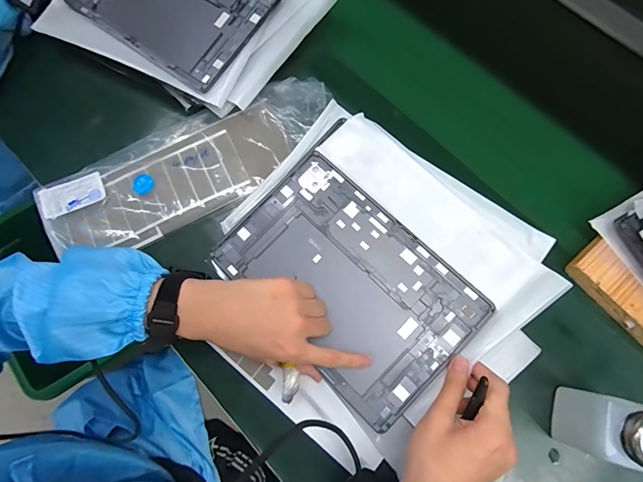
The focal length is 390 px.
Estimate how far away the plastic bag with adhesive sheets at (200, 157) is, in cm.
47.1
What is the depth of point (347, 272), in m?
0.40
